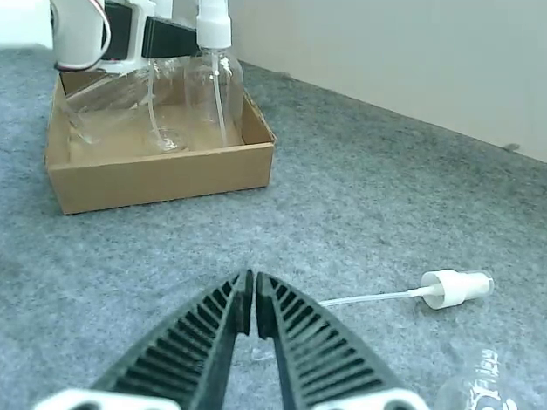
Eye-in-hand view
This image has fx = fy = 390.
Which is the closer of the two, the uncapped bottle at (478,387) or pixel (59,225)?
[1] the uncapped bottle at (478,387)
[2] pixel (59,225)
[1] the uncapped bottle at (478,387)

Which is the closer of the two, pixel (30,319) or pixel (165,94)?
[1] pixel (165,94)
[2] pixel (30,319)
[2] pixel (30,319)

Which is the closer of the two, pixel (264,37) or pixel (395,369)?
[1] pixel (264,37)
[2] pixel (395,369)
[2] pixel (395,369)

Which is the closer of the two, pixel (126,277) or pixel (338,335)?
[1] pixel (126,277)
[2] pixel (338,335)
[2] pixel (338,335)

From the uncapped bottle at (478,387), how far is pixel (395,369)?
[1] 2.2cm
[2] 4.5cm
[2] 4.5cm

